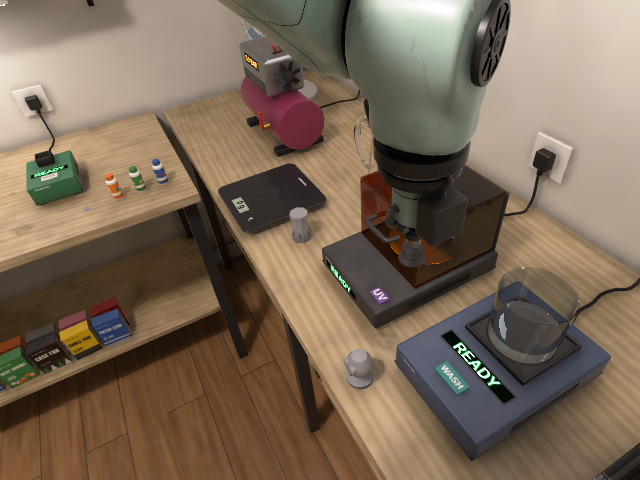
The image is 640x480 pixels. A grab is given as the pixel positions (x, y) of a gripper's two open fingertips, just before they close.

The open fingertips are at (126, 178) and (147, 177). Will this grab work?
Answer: Yes

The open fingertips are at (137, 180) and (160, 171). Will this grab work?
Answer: No

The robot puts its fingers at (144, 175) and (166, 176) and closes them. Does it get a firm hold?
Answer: No

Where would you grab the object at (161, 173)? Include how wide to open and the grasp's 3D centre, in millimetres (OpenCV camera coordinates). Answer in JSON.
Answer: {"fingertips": [[148, 172], [170, 170]], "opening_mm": 60, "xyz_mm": [-428, -183, 1151]}

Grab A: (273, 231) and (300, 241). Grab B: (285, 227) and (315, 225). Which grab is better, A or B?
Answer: B

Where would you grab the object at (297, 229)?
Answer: [[287, 225], [313, 222]]

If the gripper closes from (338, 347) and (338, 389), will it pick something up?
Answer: No

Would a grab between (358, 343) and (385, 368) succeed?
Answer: No

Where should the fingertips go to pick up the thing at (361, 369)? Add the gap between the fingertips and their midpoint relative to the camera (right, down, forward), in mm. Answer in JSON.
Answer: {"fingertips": [[332, 369], [383, 364]], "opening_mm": 80, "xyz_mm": [60, 199, 677]}

